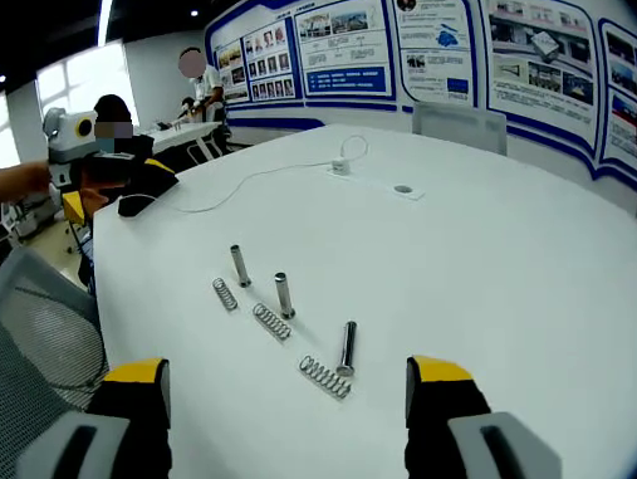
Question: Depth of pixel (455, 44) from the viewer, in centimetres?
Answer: 141.3 centimetres.

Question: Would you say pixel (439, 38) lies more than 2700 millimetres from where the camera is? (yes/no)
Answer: No.

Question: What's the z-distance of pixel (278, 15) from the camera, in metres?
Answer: 2.313 metres.

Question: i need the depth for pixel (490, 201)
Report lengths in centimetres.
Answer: 48.3 centimetres.

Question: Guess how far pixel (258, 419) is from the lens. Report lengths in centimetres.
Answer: 18.4 centimetres.

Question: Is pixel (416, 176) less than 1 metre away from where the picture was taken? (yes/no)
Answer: Yes.

